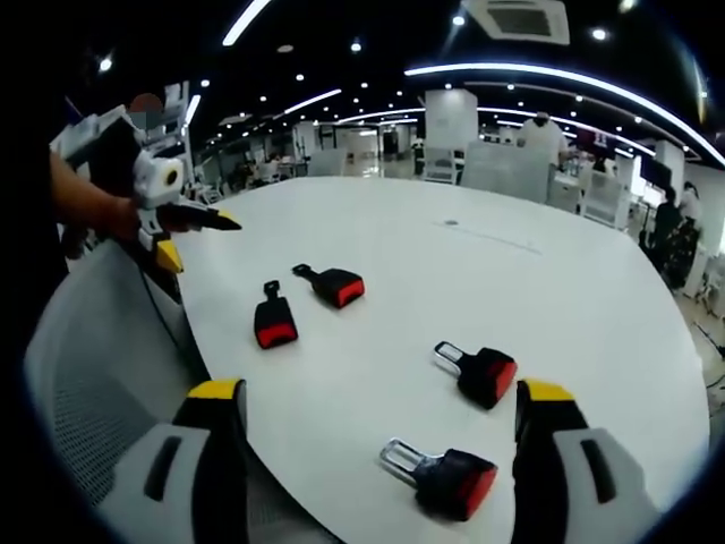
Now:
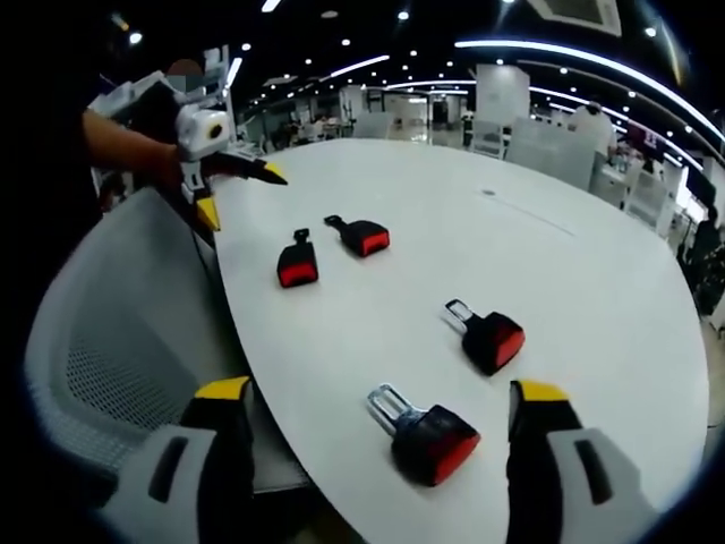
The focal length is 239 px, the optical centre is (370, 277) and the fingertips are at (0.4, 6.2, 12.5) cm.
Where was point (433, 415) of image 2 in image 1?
[449, 459]
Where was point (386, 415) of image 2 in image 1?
[402, 468]
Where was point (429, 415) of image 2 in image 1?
[445, 459]
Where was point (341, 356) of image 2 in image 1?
[341, 417]
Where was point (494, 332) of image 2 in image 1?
[487, 367]
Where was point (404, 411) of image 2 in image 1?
[419, 461]
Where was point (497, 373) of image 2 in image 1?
[497, 404]
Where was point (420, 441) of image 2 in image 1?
[444, 484]
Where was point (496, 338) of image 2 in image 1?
[490, 372]
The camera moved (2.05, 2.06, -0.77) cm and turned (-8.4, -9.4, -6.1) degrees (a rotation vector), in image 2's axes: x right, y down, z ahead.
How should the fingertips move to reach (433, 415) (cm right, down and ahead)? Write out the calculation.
In image 1: (449, 459)
Lens distortion: too large to triangulate
Estimated depth ≈ 14.1 cm
Right of the camera ≈ 4.3 cm
Down from the camera ≈ 9.5 cm
Offset = (right, down, depth) - fingertips = (4.3, 9.5, 14.1) - (0.4, 6.2, 12.5) = (3.9, 3.3, 1.6) cm
Between the fingers? no
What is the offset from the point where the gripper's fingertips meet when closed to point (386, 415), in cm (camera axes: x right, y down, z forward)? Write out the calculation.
In image 1: (402, 468)
Lens distortion: large, but it mostly cancels out here
Corrected for the turn = (402, 468) rotated by (8.4, 9.4, 6.1) degrees = (420, 424)
Disparity in x = 420 - 386 = 34 px
Pixels from centre = 420 - 370 = 50 px
Depth = (focal length · move right - pixels from centre · move ahead) / disparity = (239 · 2.05 - 50 · (-0.77)) / 34 = (489.95 - (-38.5)) / 34 = 528.45 / 34 = 15.5 cm
Right of the camera ≈ 1.2 cm
Down from the camera ≈ 10.1 cm
Offset = (right, down, depth) - fingertips = (1.2, 10.1, 15.5) - (0.4, 6.2, 12.5) = (0.8, 3.9, 3.0) cm
Between the fingers? no
